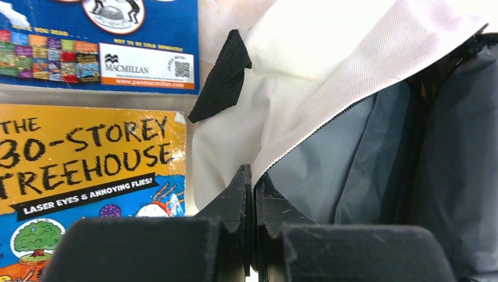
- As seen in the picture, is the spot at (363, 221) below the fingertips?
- Yes.
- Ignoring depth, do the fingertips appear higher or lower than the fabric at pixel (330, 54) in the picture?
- Lower.
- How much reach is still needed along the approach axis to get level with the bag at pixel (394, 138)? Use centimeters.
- Approximately 11.6cm.
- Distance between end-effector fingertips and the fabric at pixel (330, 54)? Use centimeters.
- Approximately 10.3cm.
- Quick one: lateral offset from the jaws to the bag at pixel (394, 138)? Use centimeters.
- Right 16.9cm.
